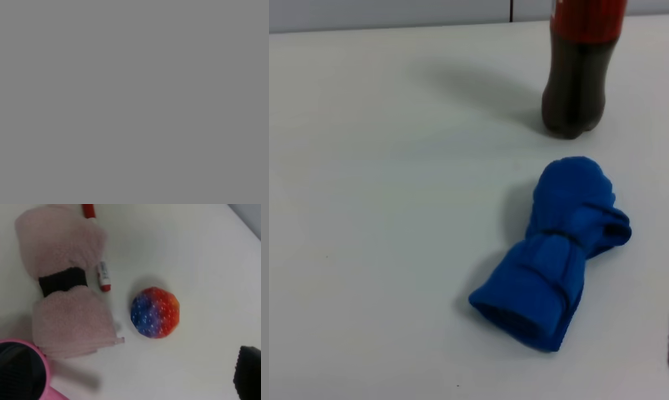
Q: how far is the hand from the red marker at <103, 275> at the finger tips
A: About 9.4 inches.
